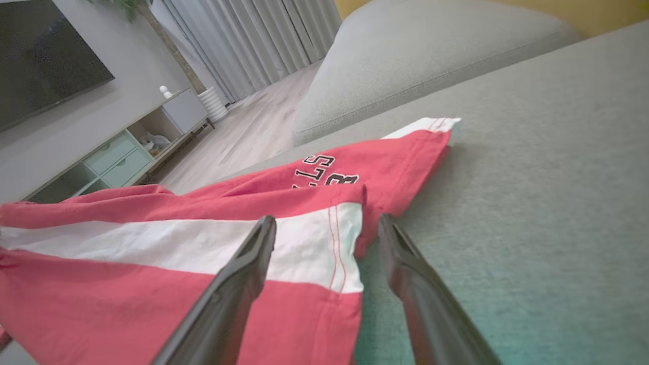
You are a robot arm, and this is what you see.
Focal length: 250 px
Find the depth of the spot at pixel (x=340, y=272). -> around 12.5 centimeters
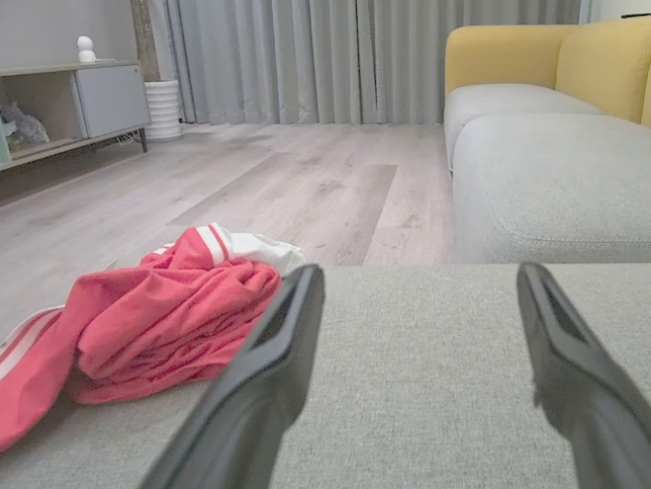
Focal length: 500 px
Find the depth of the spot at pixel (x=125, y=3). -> around 330.0 centimeters
